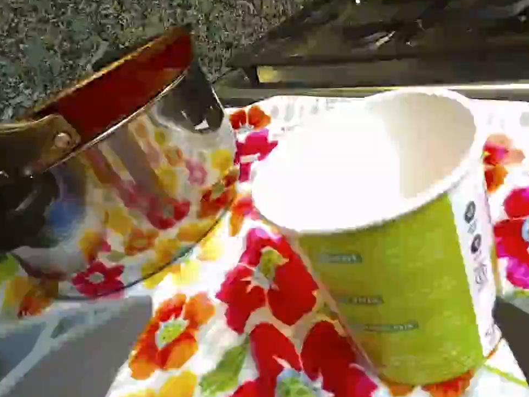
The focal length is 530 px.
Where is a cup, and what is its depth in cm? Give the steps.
Location: (376, 186)
Opposite edges: (359, 100), (391, 380)
Span in the image = √((391 - 359)² + (380 - 100)²) = 282 px
Physical span ≈ 11.4 cm
Depth = focal length × physical span / span in the image = 530 × 11.4 / 282 = 21.4 cm
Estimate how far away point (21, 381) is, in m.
0.07
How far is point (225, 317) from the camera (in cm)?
28.4
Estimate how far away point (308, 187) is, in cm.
21.1
